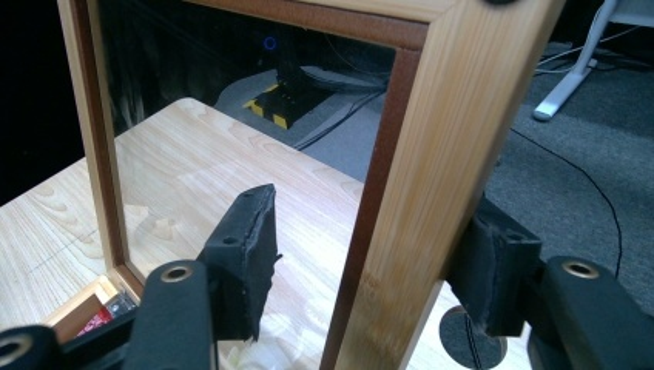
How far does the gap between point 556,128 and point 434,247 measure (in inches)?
61.38

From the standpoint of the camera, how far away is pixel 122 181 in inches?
8.44

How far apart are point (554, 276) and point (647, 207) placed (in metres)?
1.366

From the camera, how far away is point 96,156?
0.672 feet

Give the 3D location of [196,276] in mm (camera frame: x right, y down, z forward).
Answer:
(-25, 18, 64)

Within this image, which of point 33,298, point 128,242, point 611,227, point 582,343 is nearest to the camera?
point 582,343

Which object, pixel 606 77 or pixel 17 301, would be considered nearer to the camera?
pixel 17 301

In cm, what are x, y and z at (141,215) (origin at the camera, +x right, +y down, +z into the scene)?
(-12.1, 2.0, 21.8)

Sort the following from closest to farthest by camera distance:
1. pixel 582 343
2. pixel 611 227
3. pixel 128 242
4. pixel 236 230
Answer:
1. pixel 582 343
2. pixel 236 230
3. pixel 128 242
4. pixel 611 227

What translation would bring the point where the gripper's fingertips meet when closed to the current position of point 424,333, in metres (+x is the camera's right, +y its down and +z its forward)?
(0.071, 0.114, 0.158)

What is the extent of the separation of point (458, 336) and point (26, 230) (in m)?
0.501

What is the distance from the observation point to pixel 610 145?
1.225 m

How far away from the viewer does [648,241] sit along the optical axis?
96.5 centimetres

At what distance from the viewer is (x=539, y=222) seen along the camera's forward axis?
3.470 ft

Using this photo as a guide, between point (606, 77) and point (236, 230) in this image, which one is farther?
point (606, 77)

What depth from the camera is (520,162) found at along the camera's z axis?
1.235 m

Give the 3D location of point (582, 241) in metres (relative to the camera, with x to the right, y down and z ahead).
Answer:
(0.765, 0.169, 0.995)

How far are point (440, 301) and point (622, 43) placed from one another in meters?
1.923

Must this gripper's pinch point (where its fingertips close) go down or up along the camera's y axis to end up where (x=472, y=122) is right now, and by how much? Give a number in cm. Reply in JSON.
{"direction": "up", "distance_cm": 1.7}

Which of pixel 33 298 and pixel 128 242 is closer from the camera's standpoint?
pixel 128 242

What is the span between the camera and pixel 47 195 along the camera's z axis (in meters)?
0.451

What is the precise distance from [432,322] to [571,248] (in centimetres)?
95.5

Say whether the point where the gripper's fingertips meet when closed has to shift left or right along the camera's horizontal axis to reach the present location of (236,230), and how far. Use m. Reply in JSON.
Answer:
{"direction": "left", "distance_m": 0.029}

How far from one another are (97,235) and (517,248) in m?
0.446

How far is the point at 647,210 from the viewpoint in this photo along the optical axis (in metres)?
1.033

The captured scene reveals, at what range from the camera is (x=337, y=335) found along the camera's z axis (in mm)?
91

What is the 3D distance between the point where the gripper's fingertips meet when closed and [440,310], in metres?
0.215
